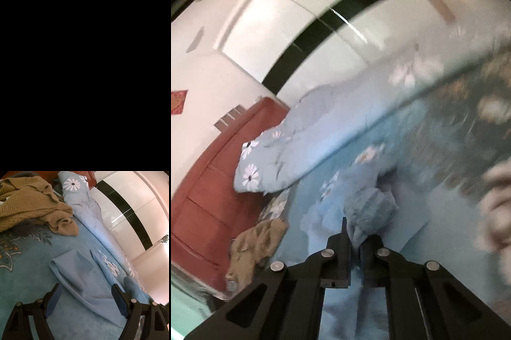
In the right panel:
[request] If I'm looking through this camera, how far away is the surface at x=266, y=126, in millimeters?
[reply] about 1330 mm
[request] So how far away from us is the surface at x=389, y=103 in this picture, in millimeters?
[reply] about 429 mm
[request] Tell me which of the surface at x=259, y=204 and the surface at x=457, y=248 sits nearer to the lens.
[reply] the surface at x=457, y=248
